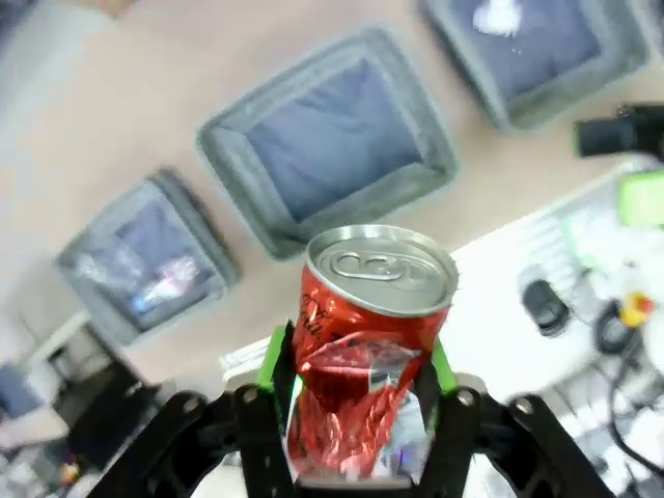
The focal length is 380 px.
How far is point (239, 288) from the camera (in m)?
0.62
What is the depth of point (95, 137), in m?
0.53
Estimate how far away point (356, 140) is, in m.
0.50
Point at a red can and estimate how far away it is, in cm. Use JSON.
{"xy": [379, 284], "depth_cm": 11.4}
